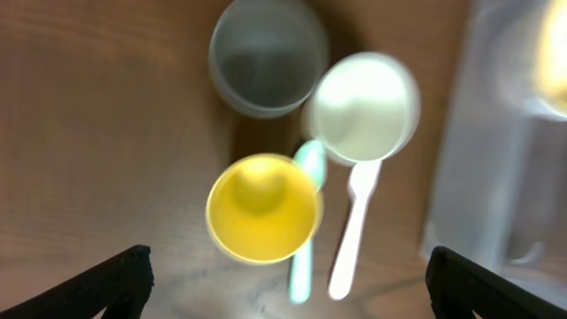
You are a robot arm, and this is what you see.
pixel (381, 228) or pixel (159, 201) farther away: pixel (381, 228)
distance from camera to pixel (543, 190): 33.8 cm
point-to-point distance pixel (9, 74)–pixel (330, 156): 28.8 cm
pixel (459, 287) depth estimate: 7.4 cm
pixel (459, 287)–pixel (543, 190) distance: 37.1 cm
